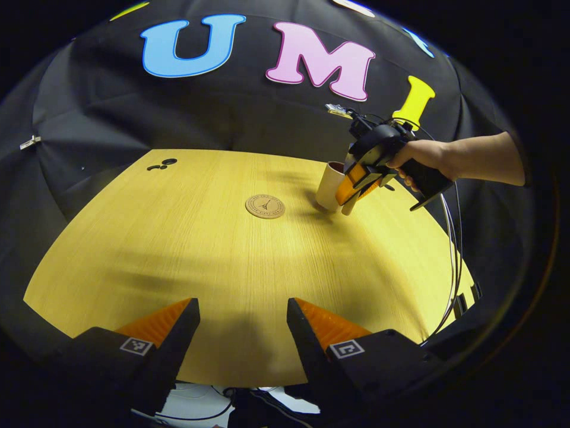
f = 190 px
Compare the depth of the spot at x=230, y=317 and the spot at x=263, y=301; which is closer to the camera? The spot at x=230, y=317
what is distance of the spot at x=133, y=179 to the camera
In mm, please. Roughly 410 mm
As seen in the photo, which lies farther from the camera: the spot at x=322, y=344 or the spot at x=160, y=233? The spot at x=160, y=233
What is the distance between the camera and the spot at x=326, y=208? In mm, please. Roughly 449 mm
